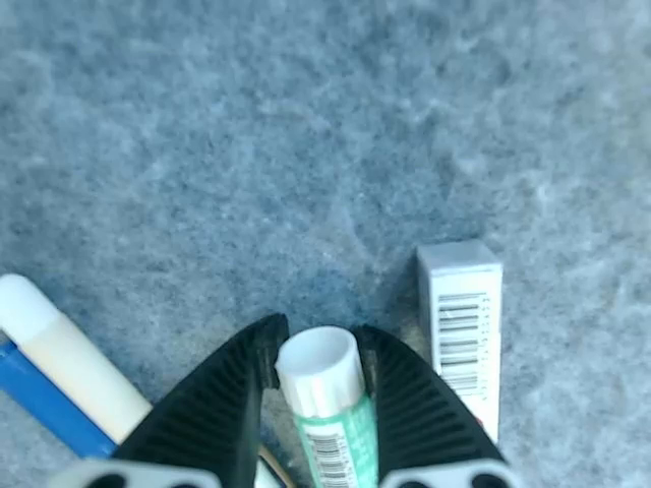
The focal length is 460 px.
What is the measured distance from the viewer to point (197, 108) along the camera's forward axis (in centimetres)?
9.9

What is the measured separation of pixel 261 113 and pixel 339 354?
0.183 ft

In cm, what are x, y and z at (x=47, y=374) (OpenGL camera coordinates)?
(-7.3, -3.3, -11.6)

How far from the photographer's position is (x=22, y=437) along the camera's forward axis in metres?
0.14

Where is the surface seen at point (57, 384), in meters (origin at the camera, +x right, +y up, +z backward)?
(-0.071, -0.036, -0.117)

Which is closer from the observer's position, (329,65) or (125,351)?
(329,65)

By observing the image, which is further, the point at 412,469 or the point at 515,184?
the point at 515,184

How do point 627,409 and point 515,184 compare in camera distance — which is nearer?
point 515,184

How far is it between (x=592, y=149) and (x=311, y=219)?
64 millimetres

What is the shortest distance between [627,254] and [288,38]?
9.3 centimetres

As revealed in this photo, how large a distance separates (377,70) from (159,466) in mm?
84

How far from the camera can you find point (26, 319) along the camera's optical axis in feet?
0.36

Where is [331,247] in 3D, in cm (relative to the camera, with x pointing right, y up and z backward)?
(-0.1, -0.1, -11.0)

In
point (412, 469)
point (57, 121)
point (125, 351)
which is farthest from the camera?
point (125, 351)

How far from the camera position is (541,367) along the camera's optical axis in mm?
123

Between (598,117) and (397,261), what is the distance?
0.176ft

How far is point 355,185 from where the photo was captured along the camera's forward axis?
0.343ft

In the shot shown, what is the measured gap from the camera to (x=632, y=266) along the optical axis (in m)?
0.11

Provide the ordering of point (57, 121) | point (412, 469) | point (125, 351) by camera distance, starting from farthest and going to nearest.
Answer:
point (125, 351) → point (57, 121) → point (412, 469)

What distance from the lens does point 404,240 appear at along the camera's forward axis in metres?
0.11

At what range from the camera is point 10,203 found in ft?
0.35

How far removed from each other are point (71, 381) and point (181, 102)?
0.247 ft

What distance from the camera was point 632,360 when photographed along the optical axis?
4.82 inches
